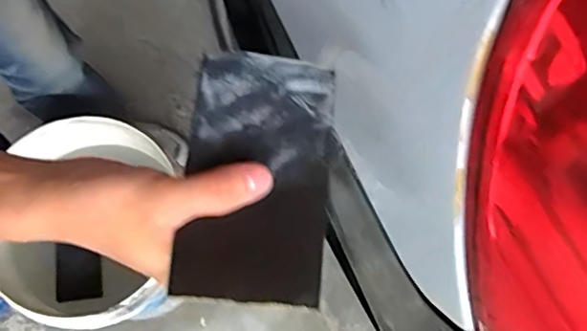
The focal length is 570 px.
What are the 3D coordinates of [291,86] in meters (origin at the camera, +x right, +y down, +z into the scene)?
(-0.001, -0.044, 0.317)

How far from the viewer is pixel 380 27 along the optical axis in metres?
0.337

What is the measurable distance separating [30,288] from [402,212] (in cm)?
67.5

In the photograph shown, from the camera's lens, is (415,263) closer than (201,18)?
Yes

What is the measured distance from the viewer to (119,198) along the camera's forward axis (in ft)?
0.895

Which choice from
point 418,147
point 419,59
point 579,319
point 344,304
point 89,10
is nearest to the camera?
point 579,319

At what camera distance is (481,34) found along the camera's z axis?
26.6 centimetres

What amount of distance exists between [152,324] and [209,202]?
0.905 meters

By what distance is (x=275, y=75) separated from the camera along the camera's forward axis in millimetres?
318

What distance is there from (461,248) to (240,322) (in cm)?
85.0

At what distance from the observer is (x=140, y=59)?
1257 millimetres

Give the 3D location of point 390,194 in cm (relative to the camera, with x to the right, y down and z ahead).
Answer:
(6.9, 2.1, 40.0)

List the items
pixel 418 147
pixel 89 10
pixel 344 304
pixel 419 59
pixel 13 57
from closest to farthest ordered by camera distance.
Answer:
1. pixel 419 59
2. pixel 418 147
3. pixel 13 57
4. pixel 344 304
5. pixel 89 10

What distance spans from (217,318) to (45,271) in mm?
363

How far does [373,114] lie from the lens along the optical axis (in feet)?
1.257

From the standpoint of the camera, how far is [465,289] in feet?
1.113

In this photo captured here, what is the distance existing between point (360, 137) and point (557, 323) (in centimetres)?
17.5

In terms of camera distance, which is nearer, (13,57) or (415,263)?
(415,263)

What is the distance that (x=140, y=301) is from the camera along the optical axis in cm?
80.0

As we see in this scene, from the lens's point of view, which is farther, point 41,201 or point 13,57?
point 13,57

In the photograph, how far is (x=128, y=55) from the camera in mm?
1250

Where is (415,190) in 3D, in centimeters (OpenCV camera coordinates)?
(8.2, 1.7, 38.1)

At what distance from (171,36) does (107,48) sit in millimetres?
145
